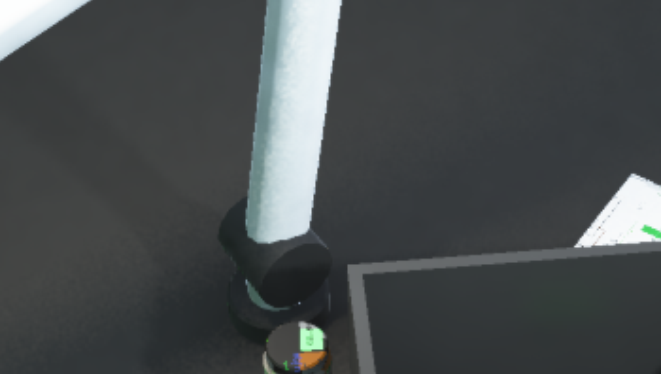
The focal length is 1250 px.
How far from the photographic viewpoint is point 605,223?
145.9 cm

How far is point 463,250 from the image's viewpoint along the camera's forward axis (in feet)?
4.707

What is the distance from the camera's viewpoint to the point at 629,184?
1507 mm

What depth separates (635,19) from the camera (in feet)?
5.737
